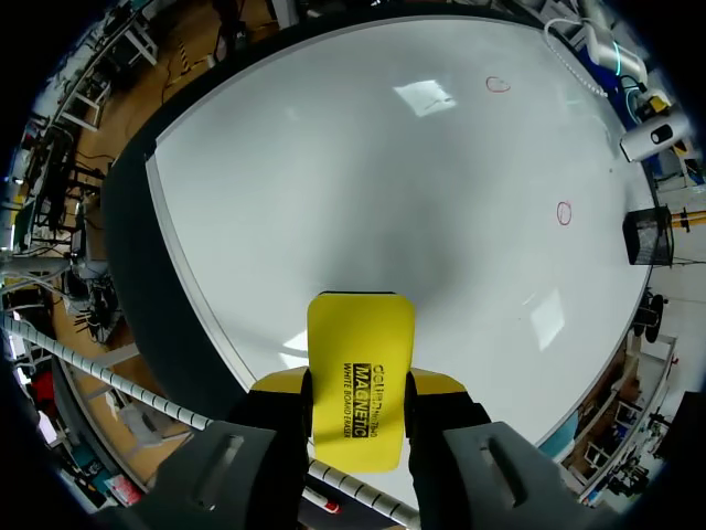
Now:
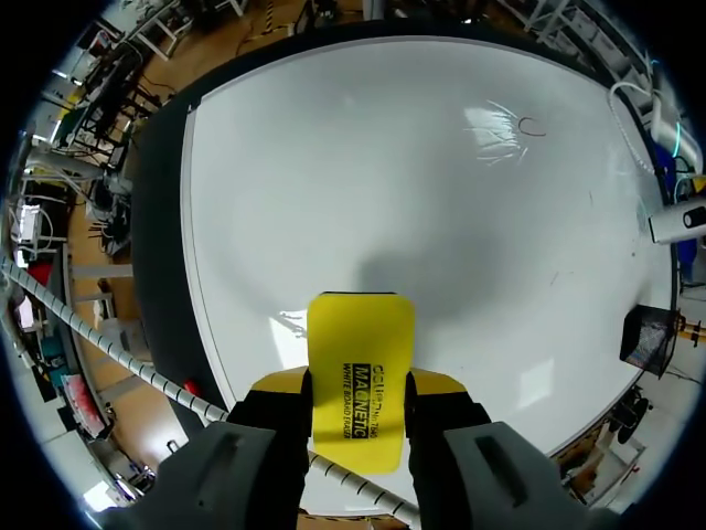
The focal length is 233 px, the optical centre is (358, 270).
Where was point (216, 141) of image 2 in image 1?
[191, 178]
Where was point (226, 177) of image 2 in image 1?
[218, 212]
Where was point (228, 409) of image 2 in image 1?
hidden
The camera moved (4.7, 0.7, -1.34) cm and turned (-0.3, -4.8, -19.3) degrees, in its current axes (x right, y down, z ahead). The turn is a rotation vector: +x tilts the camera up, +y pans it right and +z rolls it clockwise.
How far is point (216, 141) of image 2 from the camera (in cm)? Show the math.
Same point in image 1: (191, 178)
Lens distortion: too large to triangulate
Estimated depth: about 18.6 cm
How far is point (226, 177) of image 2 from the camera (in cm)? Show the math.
Same point in image 1: (218, 212)
Lens distortion: too large to triangulate
Estimated depth: about 18.5 cm
